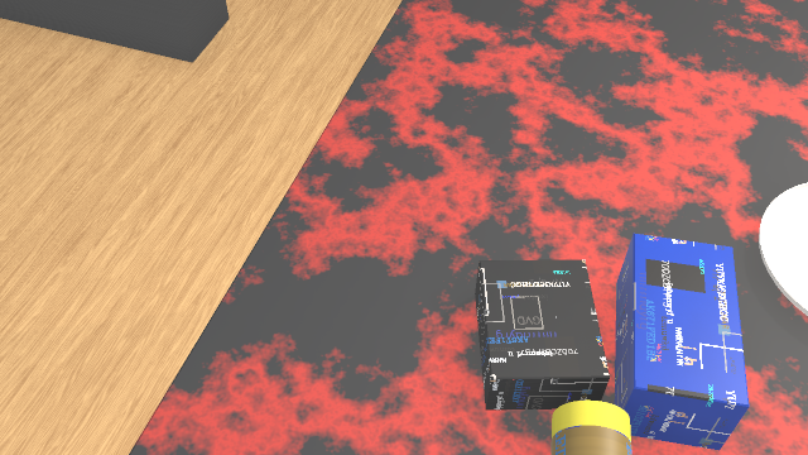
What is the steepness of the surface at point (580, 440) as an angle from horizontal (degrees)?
26
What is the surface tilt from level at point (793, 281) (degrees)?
1
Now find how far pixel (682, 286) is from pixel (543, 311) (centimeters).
8.3
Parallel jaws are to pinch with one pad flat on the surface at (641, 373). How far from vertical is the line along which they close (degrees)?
1
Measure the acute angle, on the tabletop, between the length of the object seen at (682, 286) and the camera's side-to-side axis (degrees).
80
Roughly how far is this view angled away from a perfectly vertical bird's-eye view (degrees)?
41
